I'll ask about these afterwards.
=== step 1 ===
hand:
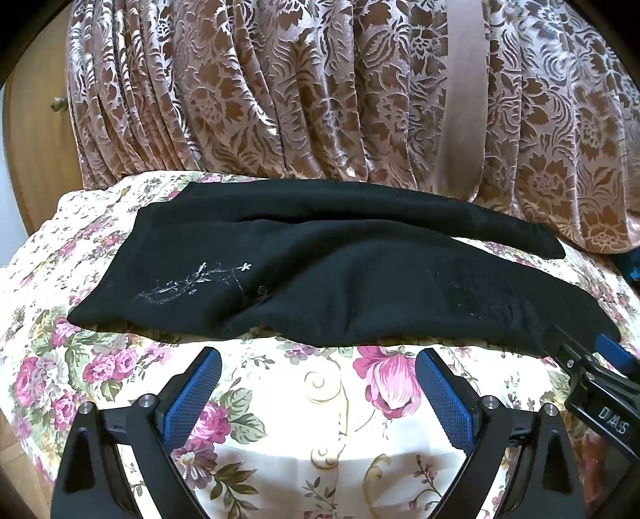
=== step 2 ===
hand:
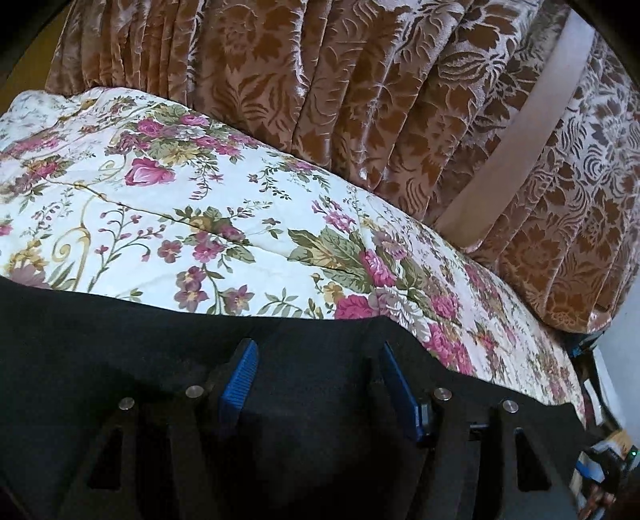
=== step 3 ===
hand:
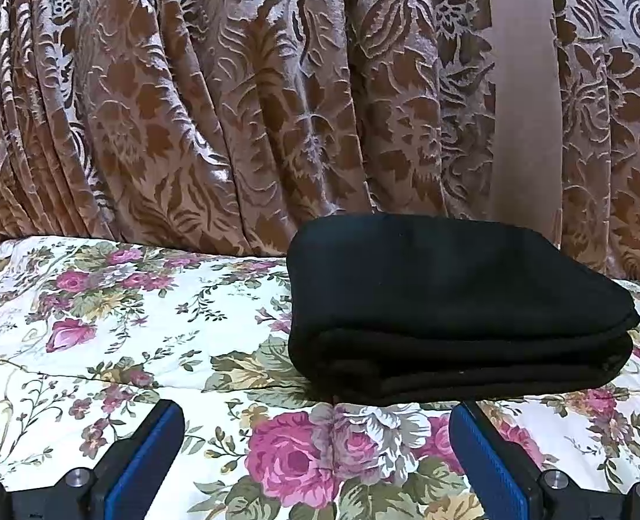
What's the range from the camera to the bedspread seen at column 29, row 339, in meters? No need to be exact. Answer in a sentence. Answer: The depth is 0.26 metres.
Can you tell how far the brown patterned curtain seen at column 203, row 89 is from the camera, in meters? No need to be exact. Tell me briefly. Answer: 0.40 metres.
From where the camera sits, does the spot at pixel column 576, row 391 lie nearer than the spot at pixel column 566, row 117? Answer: yes
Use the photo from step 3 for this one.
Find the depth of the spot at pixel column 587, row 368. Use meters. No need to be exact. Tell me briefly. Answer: Roughly 0.22 metres.
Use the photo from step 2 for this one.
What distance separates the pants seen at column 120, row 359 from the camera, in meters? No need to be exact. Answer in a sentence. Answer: The pants seen at column 120, row 359 sit about 0.08 metres away.
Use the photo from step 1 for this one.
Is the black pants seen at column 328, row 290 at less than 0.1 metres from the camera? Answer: no
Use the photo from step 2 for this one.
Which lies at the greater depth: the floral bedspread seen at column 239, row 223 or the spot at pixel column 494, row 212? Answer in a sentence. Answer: It's the spot at pixel column 494, row 212.
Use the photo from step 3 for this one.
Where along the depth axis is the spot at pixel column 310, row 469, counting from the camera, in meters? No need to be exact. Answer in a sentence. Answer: The spot at pixel column 310, row 469 sits about 0.16 metres away.
